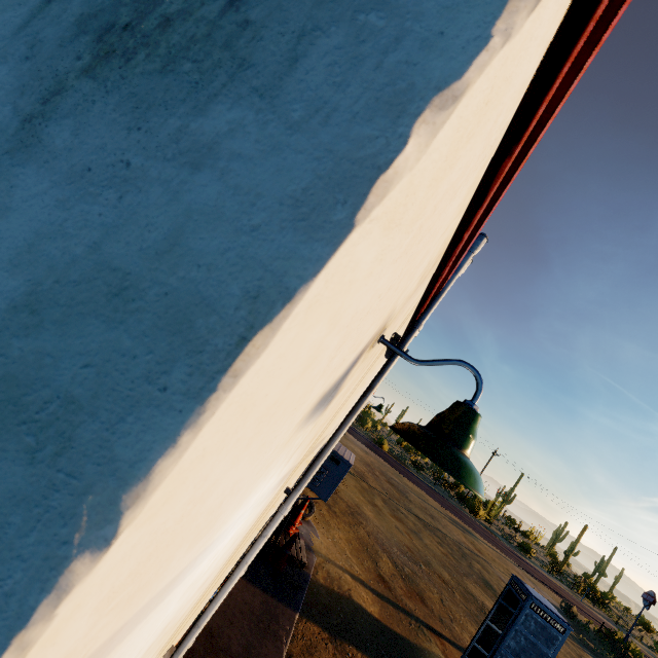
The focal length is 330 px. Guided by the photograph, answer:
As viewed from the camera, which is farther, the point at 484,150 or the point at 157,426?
the point at 484,150

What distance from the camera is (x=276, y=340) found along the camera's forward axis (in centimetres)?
42

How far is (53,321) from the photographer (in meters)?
0.43

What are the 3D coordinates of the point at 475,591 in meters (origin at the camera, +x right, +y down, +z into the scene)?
(6.52, 11.70, 14.65)

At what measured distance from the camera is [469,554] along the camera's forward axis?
65.4 feet

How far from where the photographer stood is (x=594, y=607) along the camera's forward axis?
1479 inches

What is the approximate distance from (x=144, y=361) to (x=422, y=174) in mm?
481

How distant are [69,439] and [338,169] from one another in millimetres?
474

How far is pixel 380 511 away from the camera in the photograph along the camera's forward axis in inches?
647

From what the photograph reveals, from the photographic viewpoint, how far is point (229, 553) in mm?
2004

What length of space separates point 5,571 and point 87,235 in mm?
411

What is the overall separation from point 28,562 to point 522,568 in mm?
37801

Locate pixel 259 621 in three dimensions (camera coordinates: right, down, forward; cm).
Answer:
(-115, 483, 543)

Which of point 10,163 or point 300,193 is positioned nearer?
point 300,193

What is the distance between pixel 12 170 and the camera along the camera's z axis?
499 millimetres

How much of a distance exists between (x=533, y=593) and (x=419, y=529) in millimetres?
11404

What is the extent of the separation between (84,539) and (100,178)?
1.54 ft

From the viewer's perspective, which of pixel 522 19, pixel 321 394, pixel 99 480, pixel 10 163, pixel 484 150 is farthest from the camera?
pixel 321 394

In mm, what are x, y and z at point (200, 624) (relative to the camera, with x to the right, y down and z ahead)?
(-838, 1936, 2154)

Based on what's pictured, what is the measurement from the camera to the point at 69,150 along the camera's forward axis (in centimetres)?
49

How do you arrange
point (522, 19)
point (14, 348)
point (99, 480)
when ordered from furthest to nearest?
point (522, 19)
point (14, 348)
point (99, 480)

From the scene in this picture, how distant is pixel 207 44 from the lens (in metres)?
0.51
